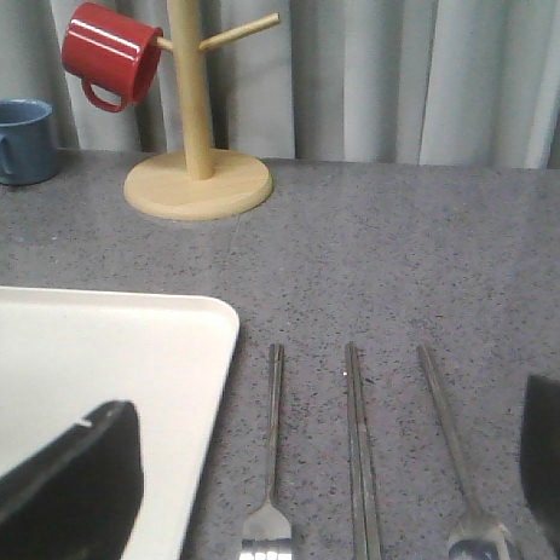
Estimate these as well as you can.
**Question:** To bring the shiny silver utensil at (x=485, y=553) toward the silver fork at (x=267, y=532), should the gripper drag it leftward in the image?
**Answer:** yes

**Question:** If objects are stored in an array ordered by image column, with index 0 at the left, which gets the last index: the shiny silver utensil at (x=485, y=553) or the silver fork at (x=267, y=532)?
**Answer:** the shiny silver utensil

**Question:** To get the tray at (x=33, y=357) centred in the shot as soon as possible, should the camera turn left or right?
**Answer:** left

